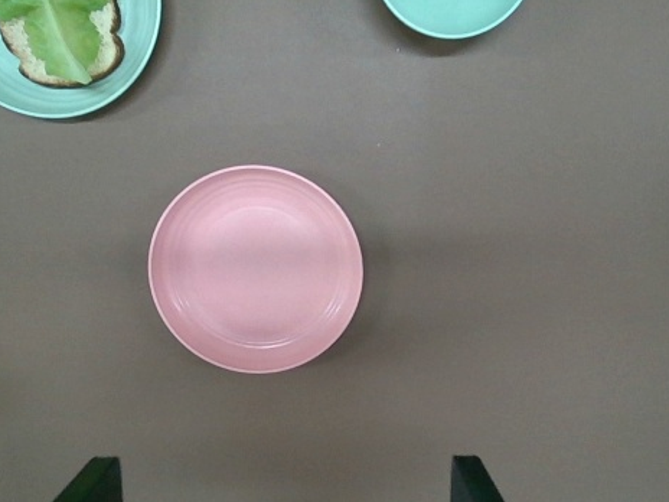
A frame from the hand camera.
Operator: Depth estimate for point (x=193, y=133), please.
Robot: Approximately 51.4 centimetres
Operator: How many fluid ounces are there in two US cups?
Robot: 16 fluid ounces
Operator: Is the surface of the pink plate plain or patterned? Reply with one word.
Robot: Plain
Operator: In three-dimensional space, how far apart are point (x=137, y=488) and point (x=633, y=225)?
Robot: Approximately 56.9 centimetres
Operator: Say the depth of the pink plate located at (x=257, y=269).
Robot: Approximately 53.9 centimetres
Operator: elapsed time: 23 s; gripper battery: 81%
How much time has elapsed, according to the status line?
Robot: 23 seconds
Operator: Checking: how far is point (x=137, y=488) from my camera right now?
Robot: Approximately 58.2 centimetres
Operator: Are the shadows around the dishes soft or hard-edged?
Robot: Soft and diffuse
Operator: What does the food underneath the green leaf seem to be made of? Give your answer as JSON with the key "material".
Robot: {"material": "bread"}
